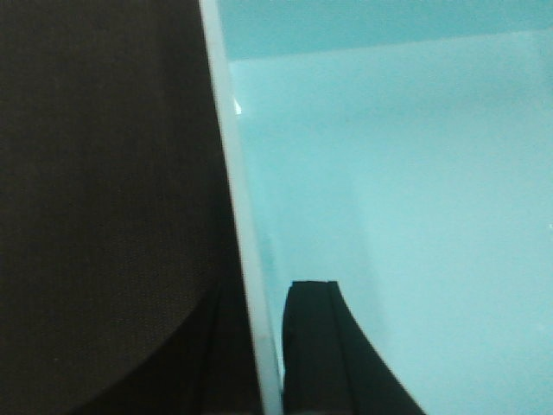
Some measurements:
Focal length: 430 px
Roughly how far is point (x=20, y=122) from point (x=190, y=253) in the actual scene? Roughly is fine. Answer: 117 mm
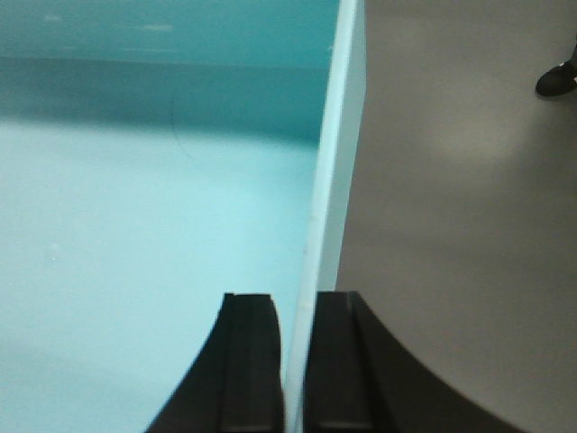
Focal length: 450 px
Roughly how far is point (x=12, y=392) from point (x=255, y=233) in the actual scene? Roughly is fine. Answer: 153 mm
